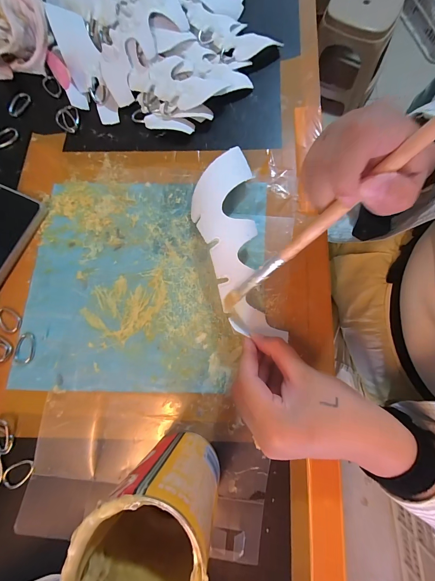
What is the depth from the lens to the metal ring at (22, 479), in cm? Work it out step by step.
Opposite edges: (2, 482), (33, 461)
True size across the view ≈ 3.3 cm
Size in the image = sqrt((33 - 2)^2 + (482 - 461)^2) = 37 px
Focal length ≈ 270 px
Depth = focal length * true size / size in the image = 270 * 3.3 / 37 = 24.1 cm
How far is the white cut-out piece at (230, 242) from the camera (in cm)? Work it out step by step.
Opposite edges: (223, 152), (265, 336)
True size across the view ≈ 18.5 cm
Size in the image = sqrt((265 - 223)^2 + (336 - 152)^2) = 189 px
Depth = focal length * true size / size in the image = 270 * 18.5 / 189 = 26.4 cm
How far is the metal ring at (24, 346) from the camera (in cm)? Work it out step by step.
Opposite edges: (28, 332), (22, 364)
True size across the view ≈ 3.2 cm
Size in the image = sqrt((28 - 22)^2 + (364 - 332)^2) = 33 px
Depth = focal length * true size / size in the image = 270 * 3.2 / 33 = 26.2 cm
